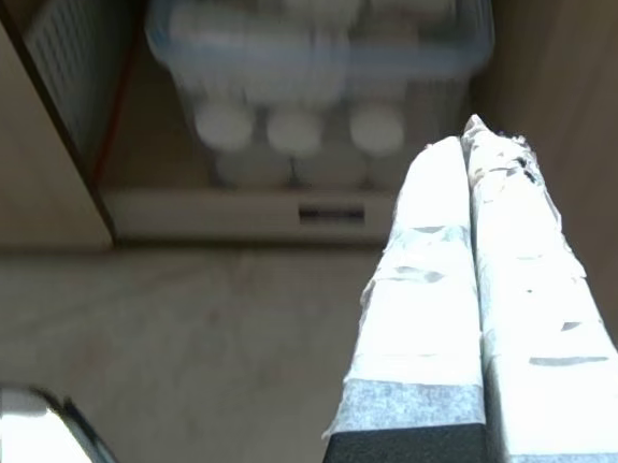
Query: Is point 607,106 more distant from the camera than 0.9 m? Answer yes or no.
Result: No.
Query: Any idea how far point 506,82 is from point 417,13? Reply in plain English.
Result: 0.12 m
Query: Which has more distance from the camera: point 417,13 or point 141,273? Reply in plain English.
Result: Point 141,273 is further away.
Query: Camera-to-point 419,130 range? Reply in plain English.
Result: About 0.67 m from the camera.
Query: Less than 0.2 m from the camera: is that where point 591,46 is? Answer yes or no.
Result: No.
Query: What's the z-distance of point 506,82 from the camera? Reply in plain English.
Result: Around 0.63 m.
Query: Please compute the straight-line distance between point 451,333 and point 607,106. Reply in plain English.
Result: My estimate is 0.38 m.
